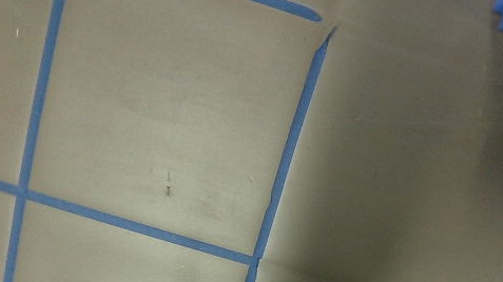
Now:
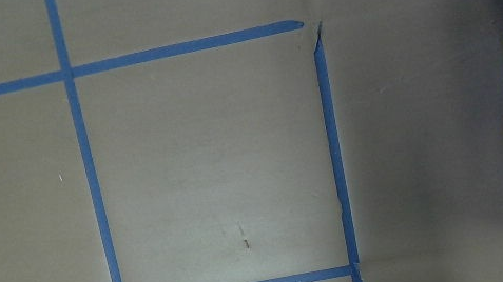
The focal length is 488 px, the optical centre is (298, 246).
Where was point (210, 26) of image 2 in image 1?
out of view
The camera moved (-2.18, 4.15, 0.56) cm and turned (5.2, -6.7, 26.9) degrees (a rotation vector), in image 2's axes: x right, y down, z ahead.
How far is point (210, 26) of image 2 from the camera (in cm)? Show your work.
In image 1: out of view, so can't triangulate
Depth by eye ~ 46.1 cm
